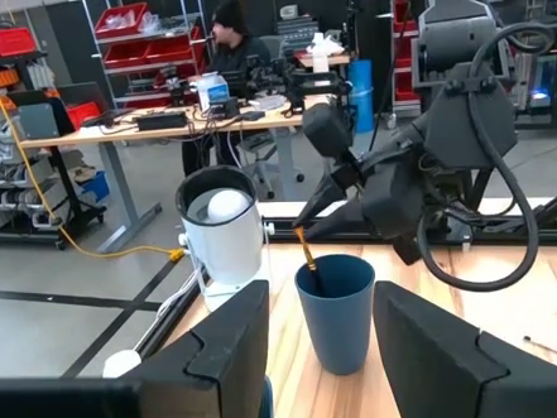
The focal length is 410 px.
With respect to the fingers, the white cylinder is located on the left.
The lateral and vertical move bringing the gripper in line with the cup is 4 cm right and 16 cm down.
Along where the gripper points, the separation between its tips and the cup is 27 cm.
Only counting the approach direction, the white cylinder is forward of the fingertip plane by 39 cm.
